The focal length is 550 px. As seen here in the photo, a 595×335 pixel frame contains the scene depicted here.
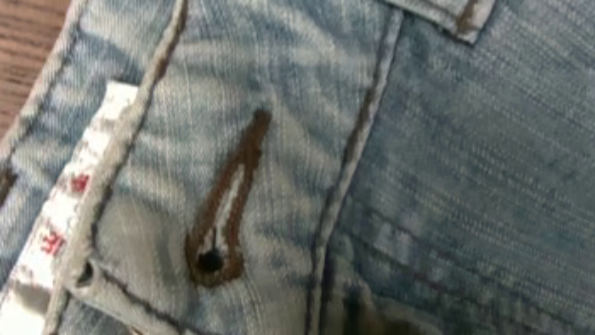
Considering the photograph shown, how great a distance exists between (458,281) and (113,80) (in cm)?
8.1

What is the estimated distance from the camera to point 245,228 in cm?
10.0

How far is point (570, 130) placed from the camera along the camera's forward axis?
4.68 inches

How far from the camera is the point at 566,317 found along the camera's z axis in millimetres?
125

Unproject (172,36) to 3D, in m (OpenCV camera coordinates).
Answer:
(-0.022, -0.023, 0.097)

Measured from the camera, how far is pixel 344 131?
107mm

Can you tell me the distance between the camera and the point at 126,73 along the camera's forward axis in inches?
3.84

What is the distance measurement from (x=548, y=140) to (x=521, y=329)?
4.3 cm

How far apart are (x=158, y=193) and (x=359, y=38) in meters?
0.047

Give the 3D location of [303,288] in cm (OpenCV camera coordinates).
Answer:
(0.1, 2.3, 10.5)

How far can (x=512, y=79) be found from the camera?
11.5 cm

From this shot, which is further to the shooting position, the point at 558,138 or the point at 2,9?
the point at 558,138

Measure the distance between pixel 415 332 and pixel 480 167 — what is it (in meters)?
0.038

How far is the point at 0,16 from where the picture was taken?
0.324 feet

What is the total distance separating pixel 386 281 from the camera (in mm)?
113

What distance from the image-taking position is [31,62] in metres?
0.100

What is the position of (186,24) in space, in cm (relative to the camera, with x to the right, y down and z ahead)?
(-1.9, -2.5, 9.8)

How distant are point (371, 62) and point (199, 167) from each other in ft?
0.127
